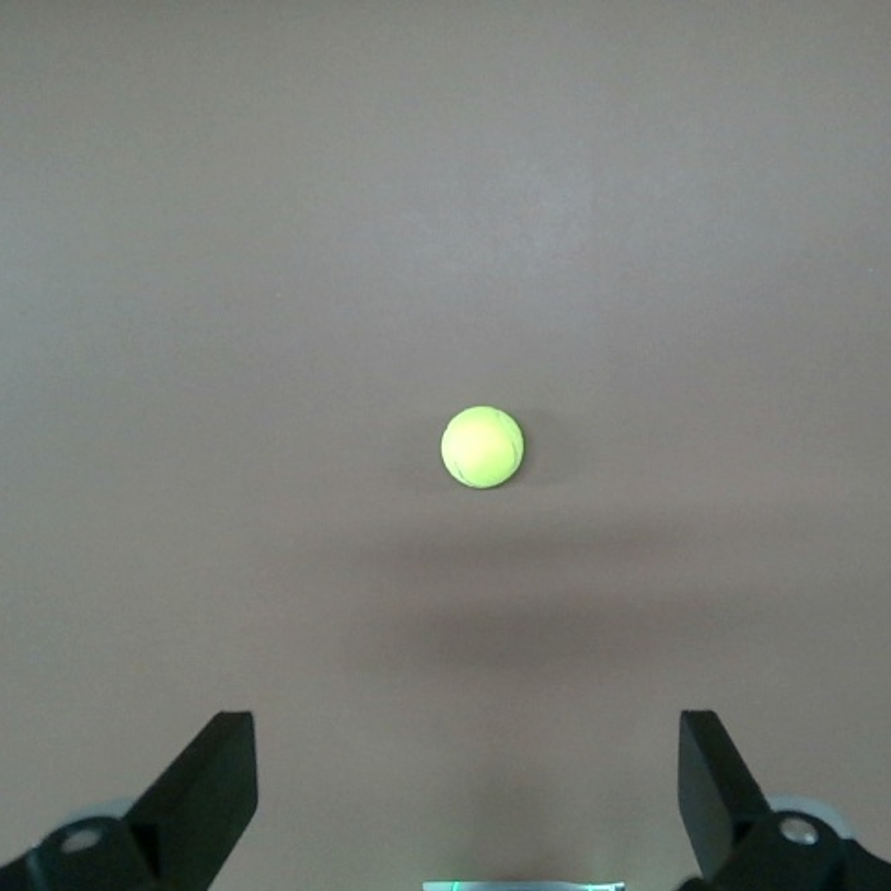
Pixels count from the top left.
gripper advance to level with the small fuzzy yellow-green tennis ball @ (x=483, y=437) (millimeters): 412
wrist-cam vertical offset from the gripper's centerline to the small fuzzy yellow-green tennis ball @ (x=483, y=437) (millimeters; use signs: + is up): 39
